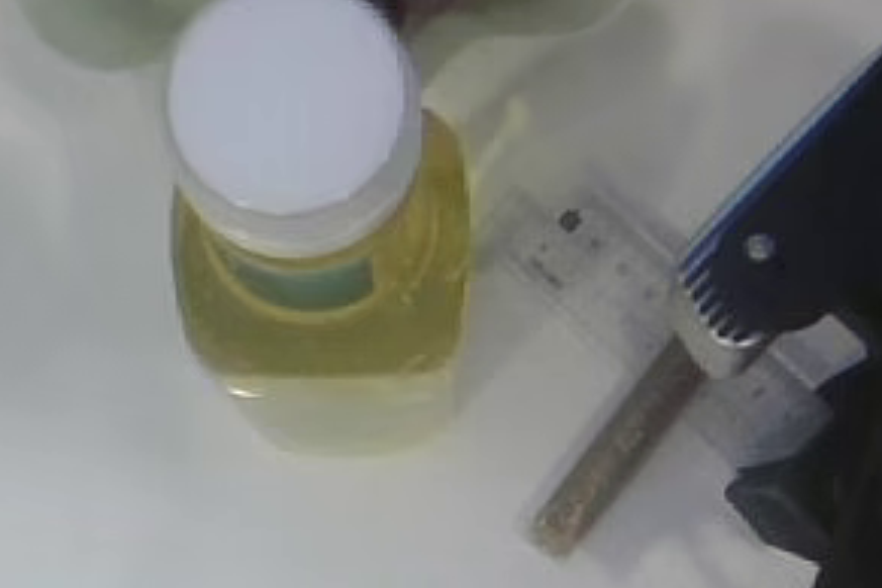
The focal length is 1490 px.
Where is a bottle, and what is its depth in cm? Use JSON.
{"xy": [325, 189], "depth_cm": 22.6}
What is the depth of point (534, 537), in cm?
41.9
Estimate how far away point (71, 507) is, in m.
0.426
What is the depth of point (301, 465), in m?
0.424
